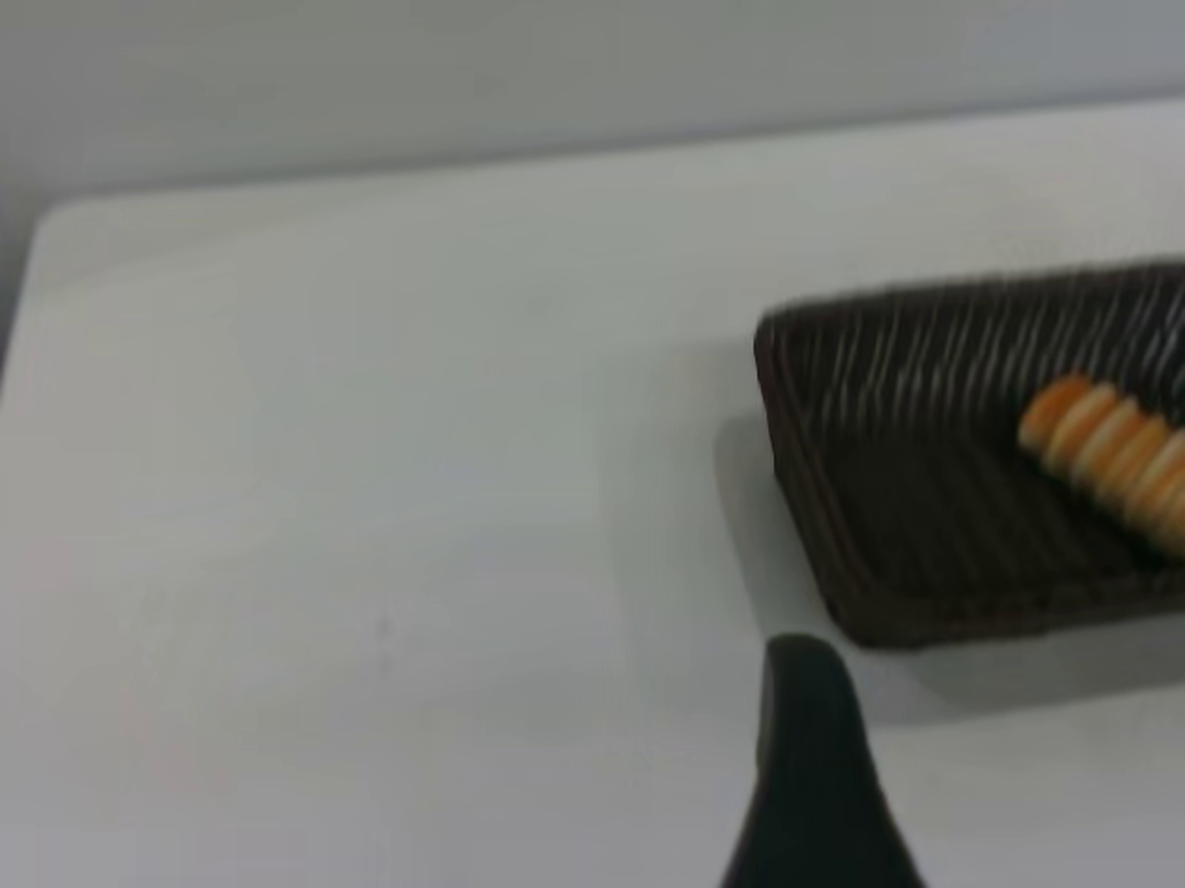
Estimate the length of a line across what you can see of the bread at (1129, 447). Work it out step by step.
Real span ≈ 5.7 cm
Edges: (1092, 502), (1153, 413)
Span in pixels = √((1153 - 1092)² + (502 - 413)²) = 108 px
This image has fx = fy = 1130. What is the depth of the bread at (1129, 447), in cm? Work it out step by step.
Depth = focal length × real span / span in pixels = 1130 × 5.7 / 108 = 59.6 cm
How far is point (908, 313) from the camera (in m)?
0.590
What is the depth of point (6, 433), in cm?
66.1
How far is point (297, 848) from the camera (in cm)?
51.7
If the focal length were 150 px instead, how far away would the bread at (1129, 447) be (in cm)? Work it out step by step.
Depth = focal length × real span / span in pixels = 150 × 5.7 / 108 = 7.9 cm
